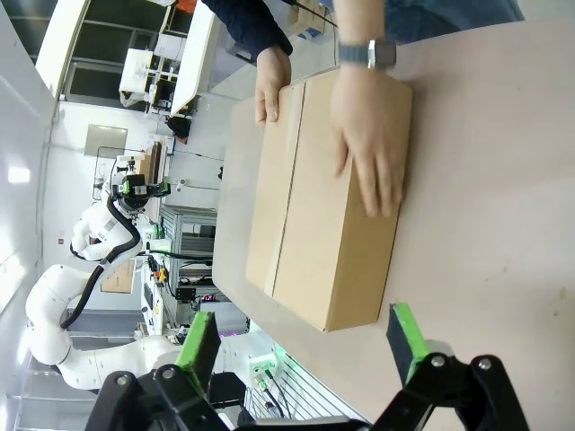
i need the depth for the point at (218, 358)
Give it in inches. Around 33.0 in
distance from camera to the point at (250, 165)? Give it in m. Around 0.857 m
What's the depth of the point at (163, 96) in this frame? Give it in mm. Around 4430 mm
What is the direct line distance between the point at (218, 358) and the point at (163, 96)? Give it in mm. Around 4586 mm
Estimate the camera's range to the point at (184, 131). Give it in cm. Around 457.2 cm
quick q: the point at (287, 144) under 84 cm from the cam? Yes
